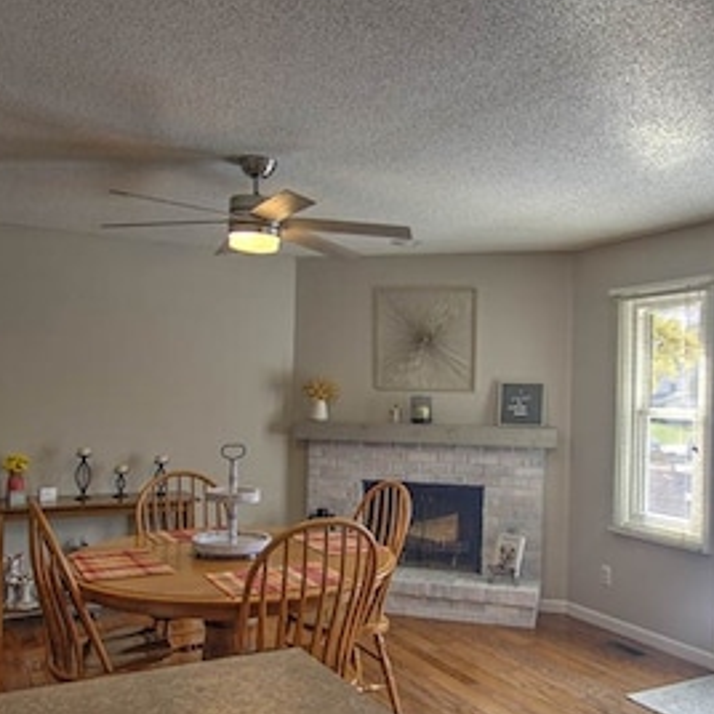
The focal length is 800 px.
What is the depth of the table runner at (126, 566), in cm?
291.0
